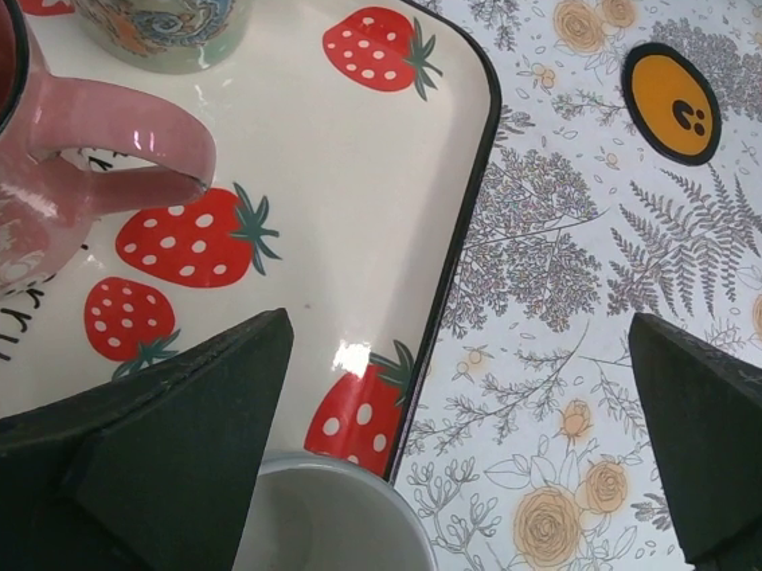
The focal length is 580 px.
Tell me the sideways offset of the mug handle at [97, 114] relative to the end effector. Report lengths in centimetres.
Left 9.4 centimetres.
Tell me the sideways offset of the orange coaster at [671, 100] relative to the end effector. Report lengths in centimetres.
Right 14.3 centimetres.
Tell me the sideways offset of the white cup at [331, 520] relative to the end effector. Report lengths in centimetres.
Left 4.6 centimetres.
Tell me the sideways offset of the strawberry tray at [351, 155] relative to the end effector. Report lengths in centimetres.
Left 5.6 centimetres.
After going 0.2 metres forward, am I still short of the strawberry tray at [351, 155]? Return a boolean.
False
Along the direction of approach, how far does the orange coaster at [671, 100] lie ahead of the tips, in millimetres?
256 millimetres.
